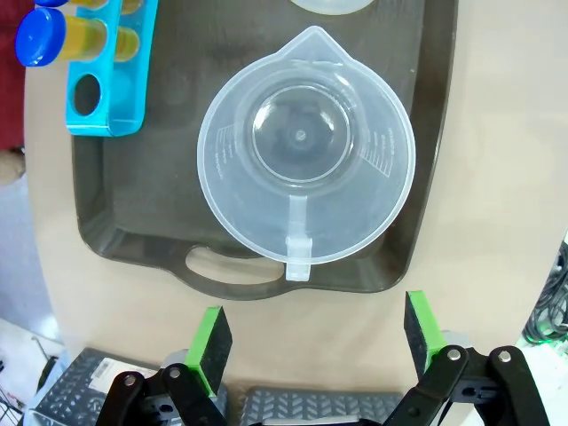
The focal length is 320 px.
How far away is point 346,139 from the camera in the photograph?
22.7cm

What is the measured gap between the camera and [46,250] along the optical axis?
0.947 feet

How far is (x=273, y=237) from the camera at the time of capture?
16.2 cm

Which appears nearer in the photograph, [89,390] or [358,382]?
[89,390]

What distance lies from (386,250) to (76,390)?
359 mm

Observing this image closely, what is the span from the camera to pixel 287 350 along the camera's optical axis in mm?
324

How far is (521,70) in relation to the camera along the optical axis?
8.52 inches

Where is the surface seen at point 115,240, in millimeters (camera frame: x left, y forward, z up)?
(156, 266, -20)

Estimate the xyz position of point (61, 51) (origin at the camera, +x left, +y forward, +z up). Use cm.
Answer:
(12.3, 12.8, 9.1)

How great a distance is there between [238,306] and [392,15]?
292 mm

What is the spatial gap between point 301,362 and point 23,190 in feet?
5.389

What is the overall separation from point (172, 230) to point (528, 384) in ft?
0.890

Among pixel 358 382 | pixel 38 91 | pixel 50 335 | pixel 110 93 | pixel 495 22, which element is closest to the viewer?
pixel 110 93

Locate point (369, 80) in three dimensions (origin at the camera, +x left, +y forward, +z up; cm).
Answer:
(-3.5, 12.3, 5.8)

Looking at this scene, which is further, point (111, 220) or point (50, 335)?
point (50, 335)

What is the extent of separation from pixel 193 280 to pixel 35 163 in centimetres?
20.6

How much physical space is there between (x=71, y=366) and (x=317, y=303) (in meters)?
0.305

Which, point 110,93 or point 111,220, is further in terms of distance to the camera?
point 111,220

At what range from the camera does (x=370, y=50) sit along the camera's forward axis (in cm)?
21.6

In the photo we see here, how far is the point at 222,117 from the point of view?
0.446 feet

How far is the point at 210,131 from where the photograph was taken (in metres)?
0.132

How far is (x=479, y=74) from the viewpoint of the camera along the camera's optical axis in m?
0.221

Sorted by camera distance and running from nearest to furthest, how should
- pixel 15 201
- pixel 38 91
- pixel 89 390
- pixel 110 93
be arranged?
pixel 110 93
pixel 38 91
pixel 89 390
pixel 15 201
